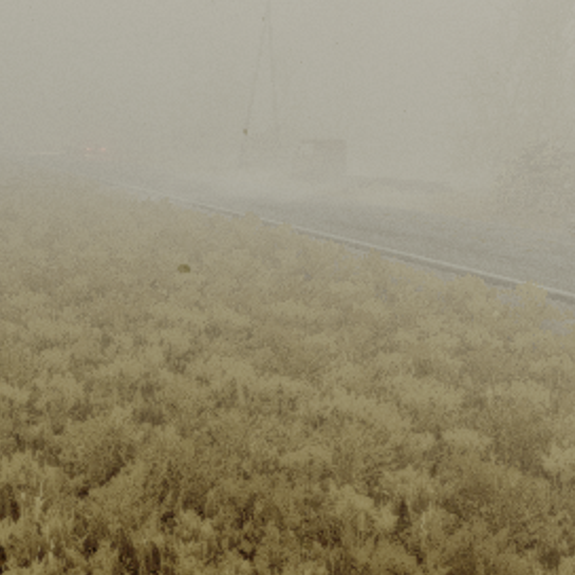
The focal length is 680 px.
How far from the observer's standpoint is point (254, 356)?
8.95 metres

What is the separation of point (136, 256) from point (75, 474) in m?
7.86

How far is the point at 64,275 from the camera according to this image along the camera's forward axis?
39.9 feet

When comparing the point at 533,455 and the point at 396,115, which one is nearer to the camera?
the point at 533,455

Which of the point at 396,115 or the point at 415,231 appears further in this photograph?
the point at 396,115

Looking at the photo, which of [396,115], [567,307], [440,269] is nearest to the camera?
[567,307]

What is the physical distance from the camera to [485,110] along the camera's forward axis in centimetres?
3362

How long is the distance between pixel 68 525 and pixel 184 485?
3.40ft

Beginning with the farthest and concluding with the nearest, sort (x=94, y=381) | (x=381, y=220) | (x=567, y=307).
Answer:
(x=381, y=220)
(x=567, y=307)
(x=94, y=381)

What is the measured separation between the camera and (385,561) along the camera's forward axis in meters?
4.57

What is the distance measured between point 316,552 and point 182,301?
617cm

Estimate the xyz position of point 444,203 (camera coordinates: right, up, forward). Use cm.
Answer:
(619, 342, 2888)

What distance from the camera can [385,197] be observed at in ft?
99.2

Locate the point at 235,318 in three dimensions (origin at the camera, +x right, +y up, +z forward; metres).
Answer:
(-0.81, -0.45, 9.96)

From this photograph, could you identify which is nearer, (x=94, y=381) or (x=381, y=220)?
(x=94, y=381)

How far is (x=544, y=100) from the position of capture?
96.5ft

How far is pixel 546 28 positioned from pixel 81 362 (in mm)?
26779

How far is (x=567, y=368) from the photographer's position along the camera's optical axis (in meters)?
8.77

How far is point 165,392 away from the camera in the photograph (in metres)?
7.05

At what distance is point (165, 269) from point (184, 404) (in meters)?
6.82

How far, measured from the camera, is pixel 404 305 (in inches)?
473
